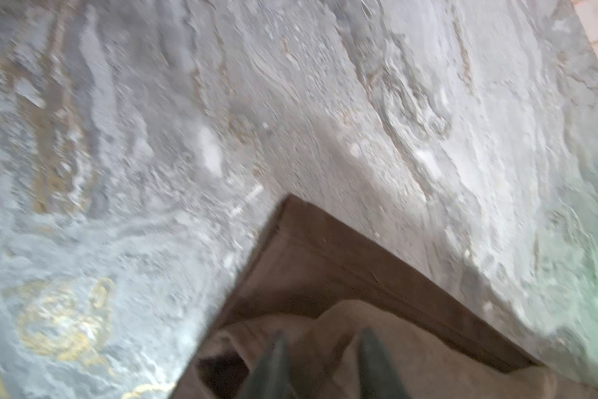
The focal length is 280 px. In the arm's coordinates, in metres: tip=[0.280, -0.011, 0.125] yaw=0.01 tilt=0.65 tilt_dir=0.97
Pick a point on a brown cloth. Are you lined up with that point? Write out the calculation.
Brown cloth: pixel (319, 275)
Going straight down, the gripper lands at: (254, 272)
Gap right in the picture ≈ 0.048 m
Gap up in the picture ≈ -0.006 m
Picture right, in the arm's axes = (cos(yaw), sin(yaw)) = (cos(0.01), sin(0.01)) = (1.000, 0.010)
Picture up, in the arm's axes = (-sin(yaw), cos(yaw)) = (-0.010, 1.000)
Move = gap right × picture right + gap up × picture up = 0.048 × (1.000, 0.010) + (-0.006) × (-0.010, 1.000) = (0.048, -0.006) m
New position = tip + move = (0.280, -0.011) + (0.048, -0.006) = (0.328, -0.017) m
Length of the move = √(0.048² + (-0.006)²) = 0.048 m
Lined up (within 0.02 m)? 0.048 ≥ 0.02, so no
